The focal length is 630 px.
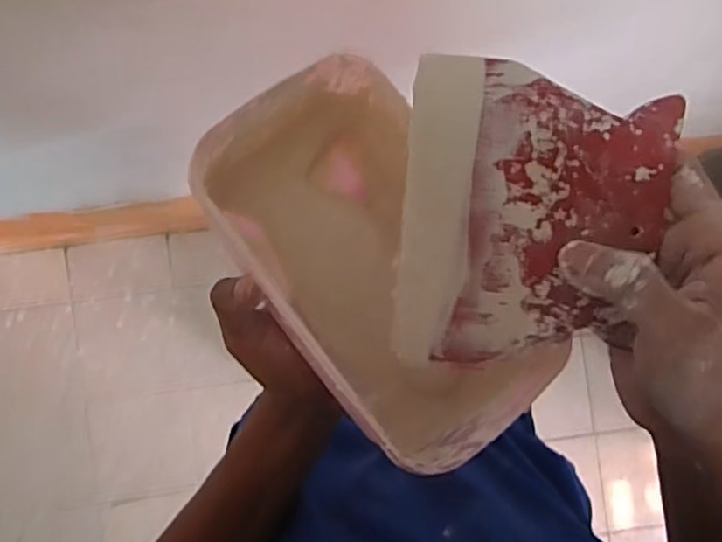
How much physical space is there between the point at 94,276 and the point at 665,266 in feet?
5.796

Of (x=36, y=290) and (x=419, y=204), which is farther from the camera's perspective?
(x=36, y=290)

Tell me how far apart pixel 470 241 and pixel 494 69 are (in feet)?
0.224

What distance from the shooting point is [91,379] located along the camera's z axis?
181.9 cm

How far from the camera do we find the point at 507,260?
0.870 ft

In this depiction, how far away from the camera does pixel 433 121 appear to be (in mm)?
250

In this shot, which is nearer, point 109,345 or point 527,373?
point 527,373

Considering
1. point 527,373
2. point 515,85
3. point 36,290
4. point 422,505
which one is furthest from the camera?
point 36,290

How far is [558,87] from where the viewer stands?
247mm

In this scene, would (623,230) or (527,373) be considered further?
(527,373)

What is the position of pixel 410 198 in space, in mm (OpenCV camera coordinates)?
(20, -30, 259)

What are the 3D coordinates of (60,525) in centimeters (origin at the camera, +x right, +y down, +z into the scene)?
(-87.2, 74.0, 183.9)

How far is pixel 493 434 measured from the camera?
286 mm

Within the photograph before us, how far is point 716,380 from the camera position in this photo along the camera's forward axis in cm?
23.0

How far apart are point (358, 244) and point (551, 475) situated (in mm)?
265

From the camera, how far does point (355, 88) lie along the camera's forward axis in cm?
32.4

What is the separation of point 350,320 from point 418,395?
0.055 m

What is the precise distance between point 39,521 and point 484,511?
1849mm

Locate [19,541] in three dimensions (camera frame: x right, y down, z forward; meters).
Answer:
(-0.969, 0.768, 1.798)

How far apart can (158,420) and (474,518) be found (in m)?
1.750

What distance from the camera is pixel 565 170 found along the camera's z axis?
0.256 m

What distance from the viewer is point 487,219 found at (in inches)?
10.25

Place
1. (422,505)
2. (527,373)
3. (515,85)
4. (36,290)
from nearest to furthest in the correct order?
(515,85), (527,373), (422,505), (36,290)
